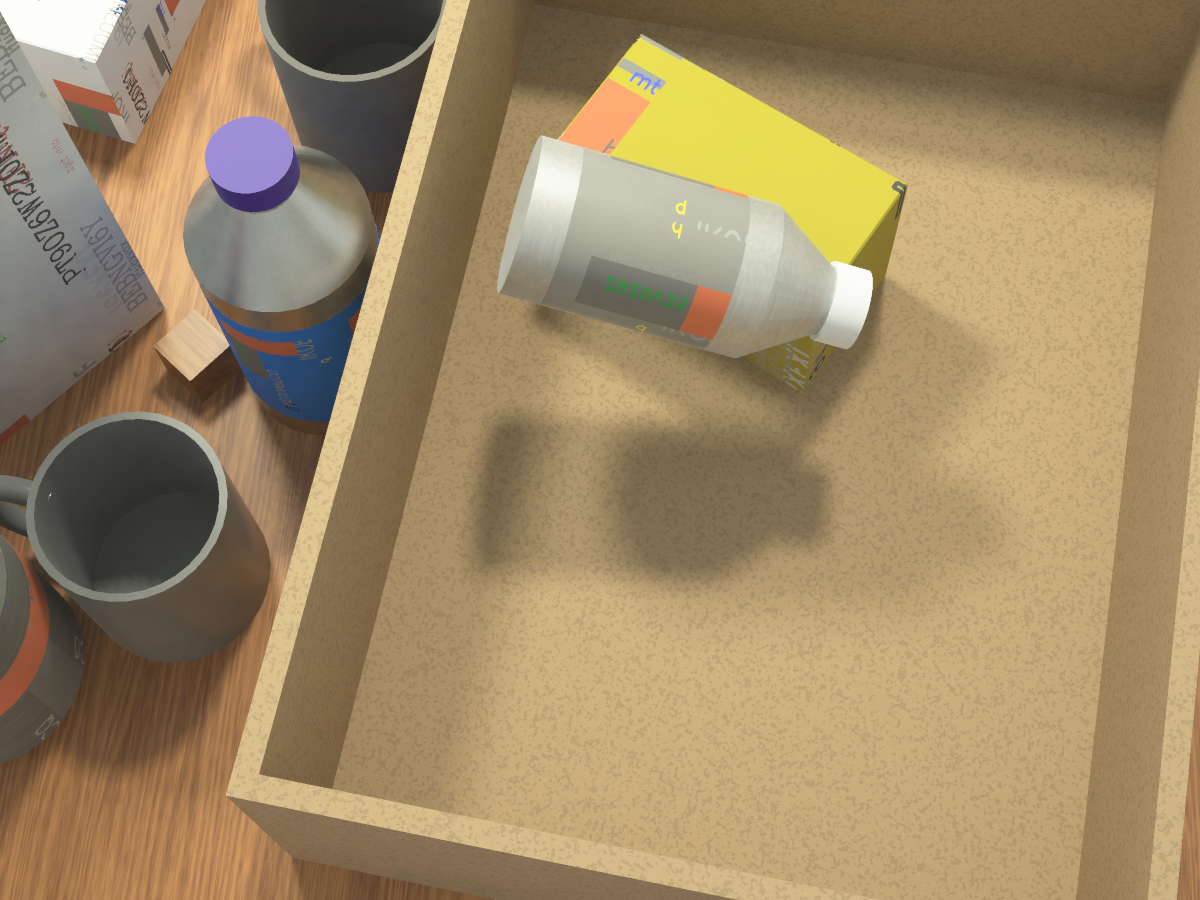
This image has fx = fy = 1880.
The bottle at (282, 264) or the block at (197, 356), farther from camera?
=> The block
Does the spot at (34, 190) sit beyond the 1.6 m mark from the camera? (Y/N)
=> N
Does the gap between the lens and the mug at (142, 533) exceed 0.4 m? (Y/N)
=> Y
